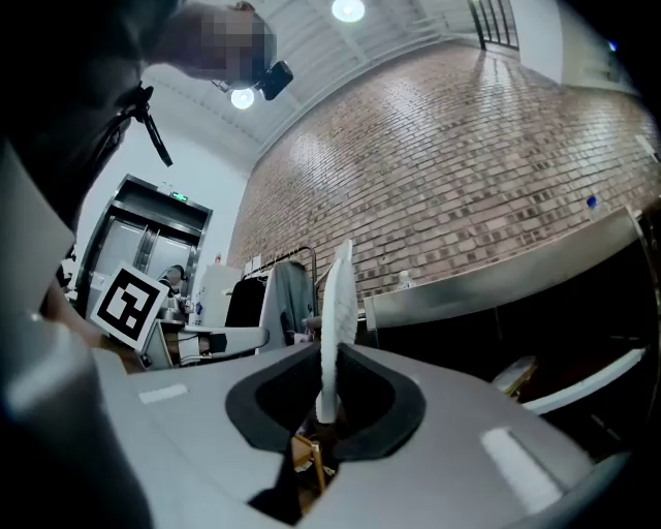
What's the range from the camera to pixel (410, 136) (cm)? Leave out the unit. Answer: 96.0
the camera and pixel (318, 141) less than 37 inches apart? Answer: No.
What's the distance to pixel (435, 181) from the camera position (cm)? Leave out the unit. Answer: 77.6
